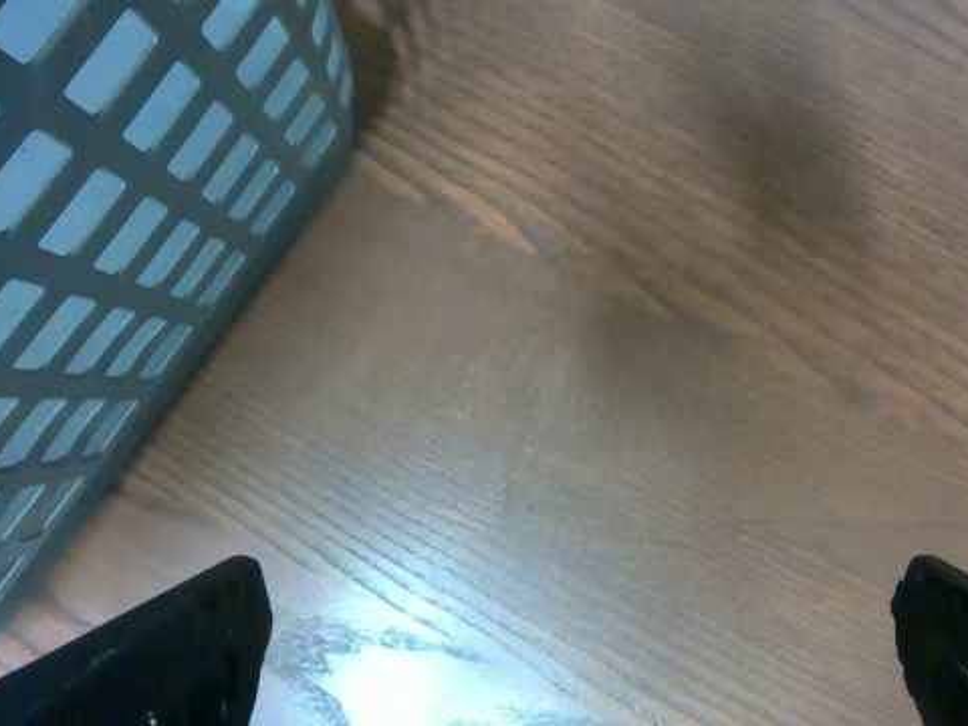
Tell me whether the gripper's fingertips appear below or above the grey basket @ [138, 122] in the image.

In the image, the gripper's fingertips are below the grey basket @ [138, 122].

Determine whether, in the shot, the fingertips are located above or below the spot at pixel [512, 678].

The fingertips appear above the spot at pixel [512, 678] in the shot.

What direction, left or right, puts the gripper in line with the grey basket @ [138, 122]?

To grasp the grey basket @ [138, 122], the jaws have to slide left.

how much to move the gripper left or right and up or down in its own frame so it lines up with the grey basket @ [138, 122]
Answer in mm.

The alignment correction needed for the grey basket @ [138, 122] in the gripper's frame is 119mm to the left and 54mm up.

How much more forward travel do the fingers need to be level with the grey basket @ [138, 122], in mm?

The approach-axis offset between the TCP and the grey basket @ [138, 122] is 117mm.

